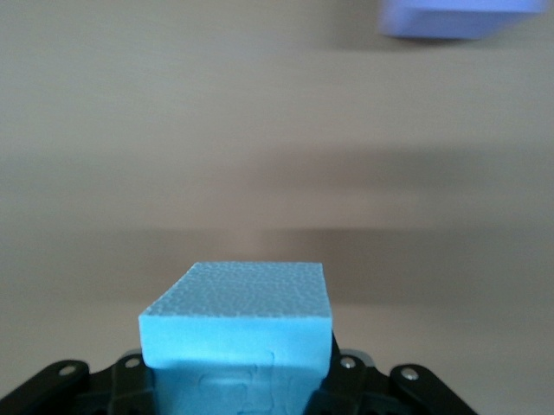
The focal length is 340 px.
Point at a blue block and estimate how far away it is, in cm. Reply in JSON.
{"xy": [441, 19], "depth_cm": 18.3}
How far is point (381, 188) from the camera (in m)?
0.251
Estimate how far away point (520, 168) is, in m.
0.242
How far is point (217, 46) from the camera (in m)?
0.228
